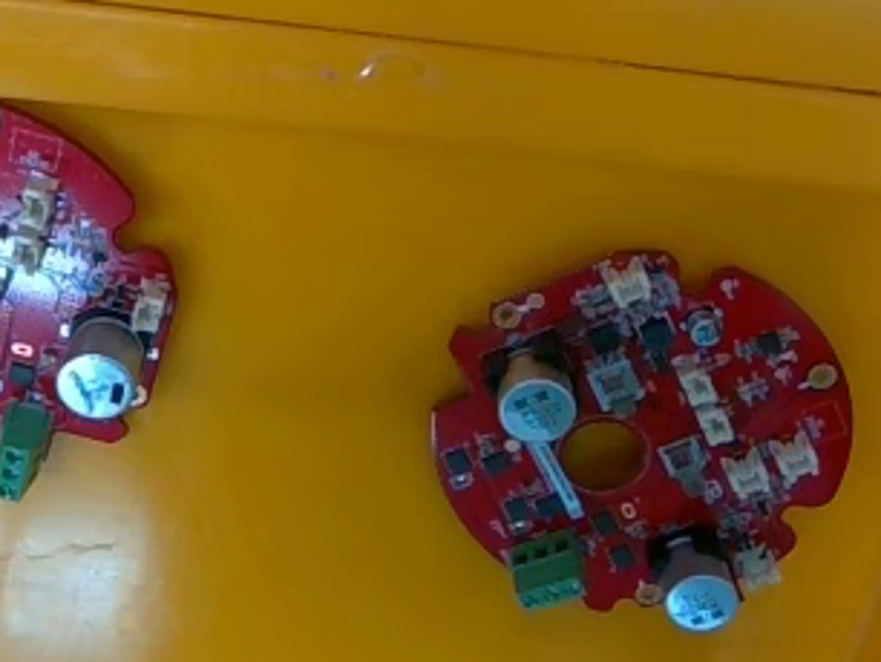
### From this photo, how wide is the circuit board at 729,407 in centimeters? Digits only.
9

